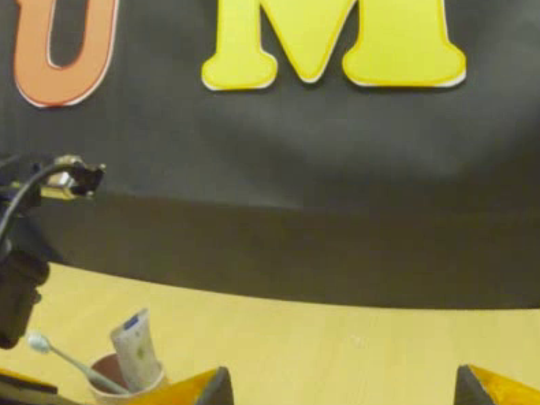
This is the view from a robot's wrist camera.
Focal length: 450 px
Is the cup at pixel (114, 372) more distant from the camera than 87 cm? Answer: no
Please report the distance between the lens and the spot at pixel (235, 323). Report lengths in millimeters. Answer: 570 mm
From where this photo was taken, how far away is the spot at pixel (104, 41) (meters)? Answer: 0.62 m
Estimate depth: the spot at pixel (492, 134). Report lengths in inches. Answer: 18 in
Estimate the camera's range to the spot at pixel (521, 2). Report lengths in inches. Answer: 16 in
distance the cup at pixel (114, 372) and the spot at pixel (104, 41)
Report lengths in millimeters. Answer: 536 mm
